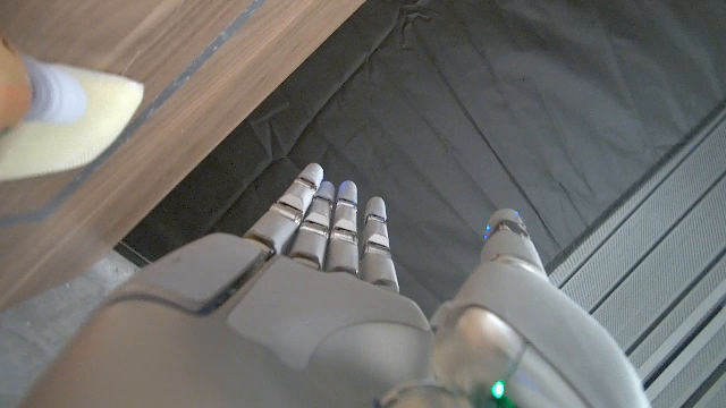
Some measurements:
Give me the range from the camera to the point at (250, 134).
55.6 centimeters
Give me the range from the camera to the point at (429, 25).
57.1 centimeters
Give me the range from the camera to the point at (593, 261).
82.2 centimeters
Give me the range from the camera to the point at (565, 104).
66.4 centimeters
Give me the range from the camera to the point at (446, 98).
61.1 centimeters
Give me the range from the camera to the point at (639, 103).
69.7 centimeters
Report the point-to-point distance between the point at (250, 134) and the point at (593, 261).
107.6 centimeters
